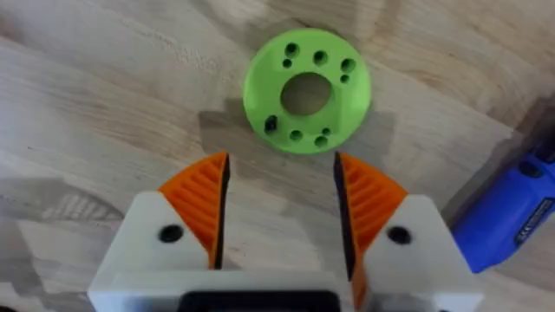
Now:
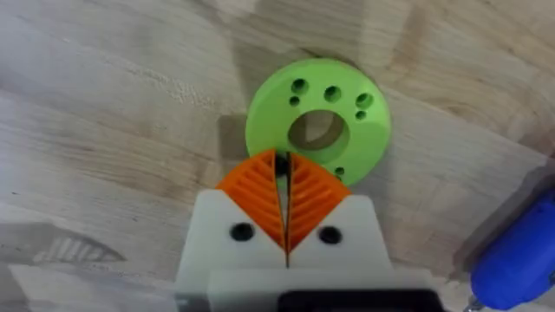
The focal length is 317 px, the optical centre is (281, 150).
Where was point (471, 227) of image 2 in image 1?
[447, 196]
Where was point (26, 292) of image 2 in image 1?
[32, 249]
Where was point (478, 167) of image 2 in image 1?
[451, 137]
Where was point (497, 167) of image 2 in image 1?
[468, 138]
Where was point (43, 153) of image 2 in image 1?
[59, 110]
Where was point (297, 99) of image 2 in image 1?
[289, 61]
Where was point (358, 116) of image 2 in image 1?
[343, 79]
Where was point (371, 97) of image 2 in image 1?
[354, 62]
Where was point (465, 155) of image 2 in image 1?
[439, 125]
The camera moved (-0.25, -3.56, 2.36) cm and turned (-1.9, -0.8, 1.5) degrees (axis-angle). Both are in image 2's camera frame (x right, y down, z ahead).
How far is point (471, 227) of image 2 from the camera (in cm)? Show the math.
In image 1: (447, 196)
Lens distortion: small
Corrected for the turn = (447, 196) rotated by (1.9, 0.8, -1.5) degrees = (453, 181)
Disparity in y = 181 - 227 = -46 px
Pixels from centre = 181 - 150 = 31 px
Depth = (focal length · move down - pixels from centre · move ahead) / disparity = (317 · (-3.56) - 31 · 2.36) / (-46) = (-1128.52 - 73.16) / (-46) = -1201.68 / (-46) = 26.1 cm
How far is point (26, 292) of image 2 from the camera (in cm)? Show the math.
In image 1: (32, 249)
Lens distortion: small
Corrected for the turn = (32, 249) rotated by (1.9, 0.8, -1.5) degrees = (44, 243)
Disparity in y = 243 - 292 = -49 px
Pixels from centre = 243 - 150 = 93 px
Depth = (focal length · move down - pixels from centre · move ahead) / disparity = (317 · (-3.56) - 93 · 2.36) / (-49) = (-1128.52 - 219.48) / (-49) = -1348 / (-49) = 27.5 cm
